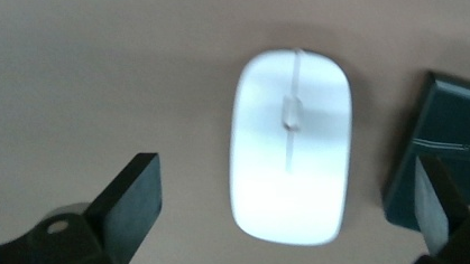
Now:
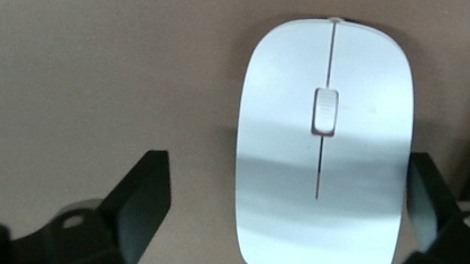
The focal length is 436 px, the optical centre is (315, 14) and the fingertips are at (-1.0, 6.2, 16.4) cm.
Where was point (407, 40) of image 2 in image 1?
[347, 64]
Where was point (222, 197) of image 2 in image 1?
[216, 176]
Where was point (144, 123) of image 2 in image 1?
[145, 117]
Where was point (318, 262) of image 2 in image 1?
[288, 215]
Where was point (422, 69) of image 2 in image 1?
[357, 84]
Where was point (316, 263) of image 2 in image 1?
[287, 216]
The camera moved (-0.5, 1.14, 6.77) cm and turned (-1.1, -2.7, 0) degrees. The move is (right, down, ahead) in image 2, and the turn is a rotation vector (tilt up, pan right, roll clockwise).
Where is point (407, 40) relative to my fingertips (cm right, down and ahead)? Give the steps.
In image 1: (347, 64)
Lens distortion: small
Without the rotation = (347, 64) rotated by (1.1, 2.7, 0) degrees = (368, 56)
Shift in x = 368 - 407 = -39 px
Pixels from centre = 368 - 315 = 53 px
Depth = (focal length * move right - pixels from centre * move ahead) / shift = (436 * (-0.5) - 53 * 6.77) / (-39) = (-218 - 358.81) / (-39) = -576.81 / (-39) = 14.8 cm
Right of the camera = (x - centre x) * depth / focal length = (407 - 315) * 14.8 / 436 = 3.1 cm
Down from the camera = (y - centre y) * depth / focal length = (40 - 14) * 14.8 / 436 = 0.9 cm
From the fingertips = (right, down, depth) - fingertips = (3.1, 0.9, 14.8) - (-1.0, 6.2, 16.4) = (4.1, -5.3, -1.6) cm
If I closed now, would that point be between the fingertips? no
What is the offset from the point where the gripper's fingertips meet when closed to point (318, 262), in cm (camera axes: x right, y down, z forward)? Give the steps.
In image 1: (288, 215)
Lens distortion: small
Without the rotation = (288, 215) rotated by (1.1, 2.7, 0) degrees = (309, 205)
Shift in y = 205 - 262 = -57 px
Pixels from centre = 205 - 14 = 191 px
Depth = (focal length * move down - pixels from centre * move ahead) / shift = (436 * 1.14 - 191 * 6.77) / (-57) = (497.04 - 1293.07) / (-57) = -796.03 / (-57) = 14.0 cm
Right of the camera = (x - centre x) * depth / focal length = (318 - 315) * 14.0 / 436 = 0.1 cm
Down from the camera = (y - centre y) * depth / focal length = (262 - 14) * 14.0 / 436 = 8.0 cm
From the fingertips = (right, down, depth) - fingertips = (0.1, 8.0, 14.0) - (-1.0, 6.2, 16.4) = (1.1, 1.8, -2.4) cm
If I closed now, would that point be between the fingertips? maybe
